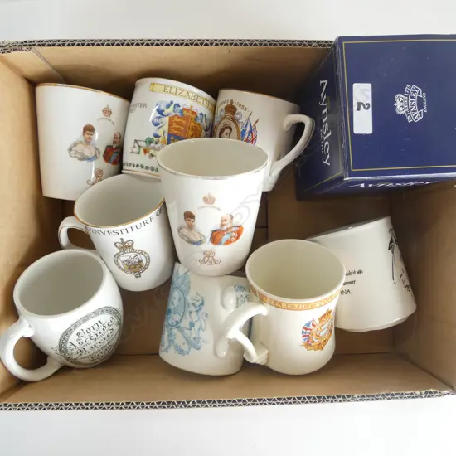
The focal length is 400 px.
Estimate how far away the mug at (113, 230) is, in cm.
38.1
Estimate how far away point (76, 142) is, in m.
0.32
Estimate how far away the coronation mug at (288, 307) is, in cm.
36.0
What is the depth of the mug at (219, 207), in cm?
33.9
